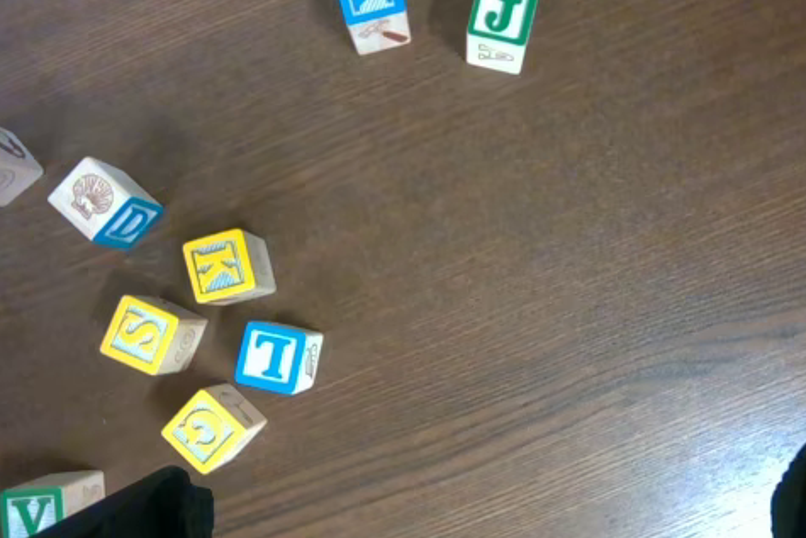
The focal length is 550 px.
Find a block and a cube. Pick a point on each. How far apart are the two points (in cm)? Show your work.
Block: pixel (112, 209), depth ≈ 26.6 cm
Cube: pixel (153, 335), depth ≈ 26.4 cm
Gap in the image plane ≈ 6.5 cm
Depth gap = 26.6 - 26.4 = 0.2 cm
Total distance = sqrt(gap in the image plane^2 + depth gap^2) = sqrt(6.5^2 + 0.2^2) = 6.5 cm
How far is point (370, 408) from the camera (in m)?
0.292
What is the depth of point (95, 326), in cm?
29.5
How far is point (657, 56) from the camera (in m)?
0.301
